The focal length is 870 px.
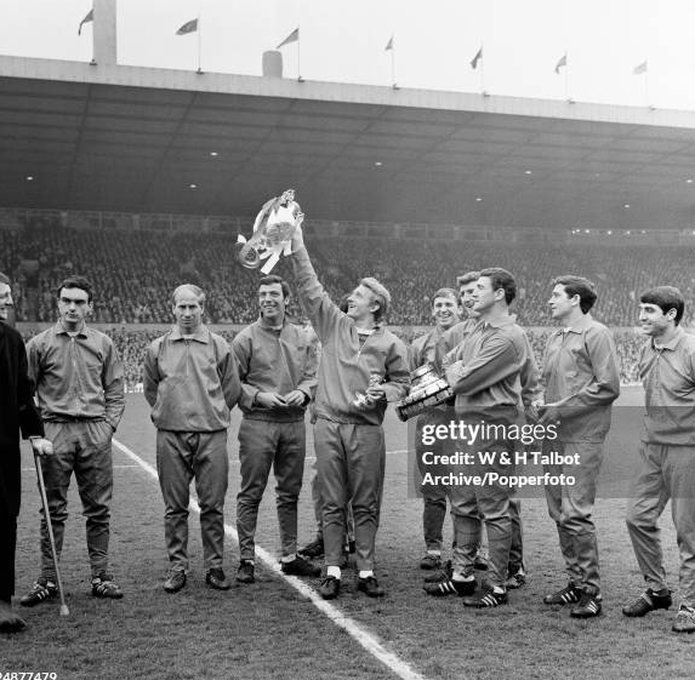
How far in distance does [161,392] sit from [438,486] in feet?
6.75

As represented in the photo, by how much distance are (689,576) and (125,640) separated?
307 cm

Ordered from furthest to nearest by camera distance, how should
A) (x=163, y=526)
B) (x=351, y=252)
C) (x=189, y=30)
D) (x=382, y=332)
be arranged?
(x=351, y=252), (x=189, y=30), (x=163, y=526), (x=382, y=332)

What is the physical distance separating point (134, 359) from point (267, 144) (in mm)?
8684

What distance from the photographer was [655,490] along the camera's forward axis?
16.5ft

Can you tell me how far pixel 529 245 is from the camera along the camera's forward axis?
44715mm

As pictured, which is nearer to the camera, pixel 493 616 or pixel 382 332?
pixel 493 616

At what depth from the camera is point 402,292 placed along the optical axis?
38438 millimetres

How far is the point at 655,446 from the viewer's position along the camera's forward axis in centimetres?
504

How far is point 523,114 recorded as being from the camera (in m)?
27.3

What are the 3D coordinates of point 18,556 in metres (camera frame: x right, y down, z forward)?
(-2.48, 1.64, 6.59)

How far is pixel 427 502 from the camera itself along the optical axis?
20.8ft

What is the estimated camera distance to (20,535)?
739 centimetres

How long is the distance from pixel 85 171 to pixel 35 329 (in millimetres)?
6106

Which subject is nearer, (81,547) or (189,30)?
(81,547)

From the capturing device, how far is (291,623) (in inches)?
194

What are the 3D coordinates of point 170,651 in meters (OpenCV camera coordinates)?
(-0.90, 1.58, 4.45)

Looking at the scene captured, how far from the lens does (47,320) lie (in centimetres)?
3288

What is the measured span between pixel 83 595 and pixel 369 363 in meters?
2.35

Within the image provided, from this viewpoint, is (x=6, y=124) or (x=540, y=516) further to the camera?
(x=6, y=124)

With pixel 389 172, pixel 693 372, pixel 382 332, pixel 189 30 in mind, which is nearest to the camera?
pixel 693 372

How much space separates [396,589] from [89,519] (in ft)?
6.68

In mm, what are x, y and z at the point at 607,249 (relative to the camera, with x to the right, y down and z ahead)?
(13587, -4764, 45811)
